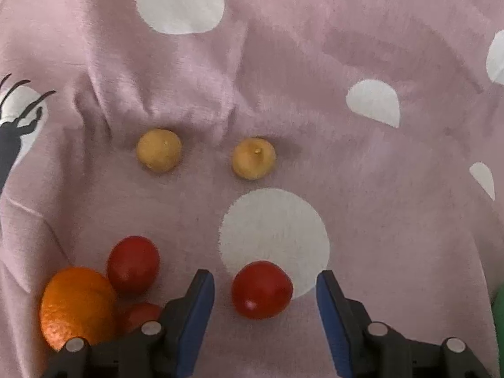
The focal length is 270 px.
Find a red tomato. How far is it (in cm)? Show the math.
Position in the image: (262, 289)
Edge pixels: (238, 314), (282, 270)
Span in pixels = √((282 − 238)² + (314 − 270)²) = 62 px
Real span ≈ 3.0 cm
Distance = focal length × real span / span in pixels = 270 × 3.0 / 62 = 13.1 cm
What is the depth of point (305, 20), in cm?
17.9
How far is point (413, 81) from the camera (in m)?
0.22
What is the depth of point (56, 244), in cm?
9.8
